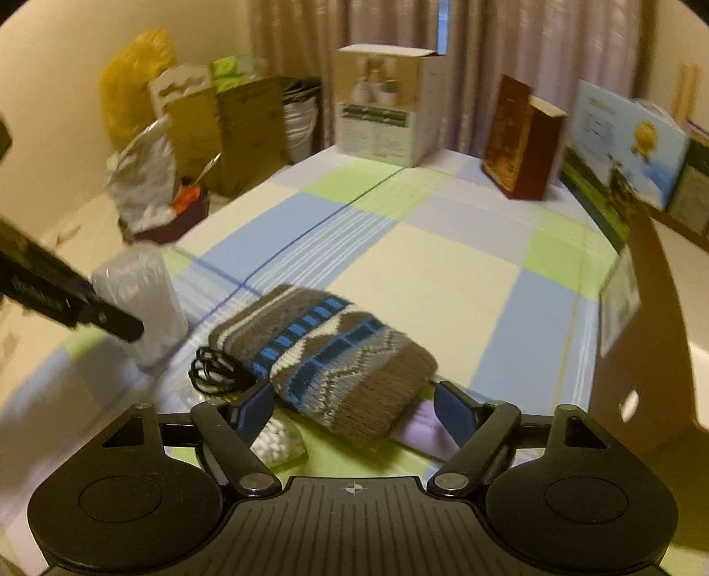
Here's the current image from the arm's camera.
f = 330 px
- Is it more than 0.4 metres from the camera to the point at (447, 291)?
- No.
